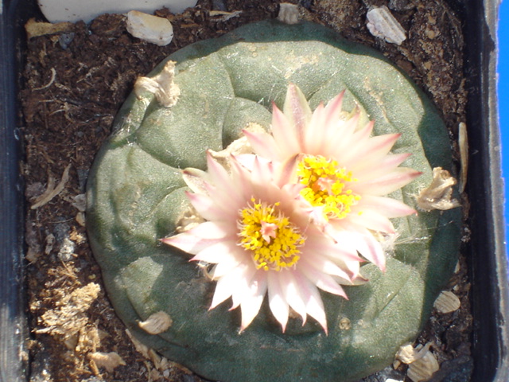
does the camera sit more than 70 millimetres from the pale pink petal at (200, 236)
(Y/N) Y.
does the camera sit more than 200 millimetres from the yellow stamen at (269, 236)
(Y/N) N.
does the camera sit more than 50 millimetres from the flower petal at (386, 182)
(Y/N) Y.
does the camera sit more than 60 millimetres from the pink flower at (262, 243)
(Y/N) Y.
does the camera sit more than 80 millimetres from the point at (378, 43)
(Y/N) Y.
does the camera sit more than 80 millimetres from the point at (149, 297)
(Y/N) Y.
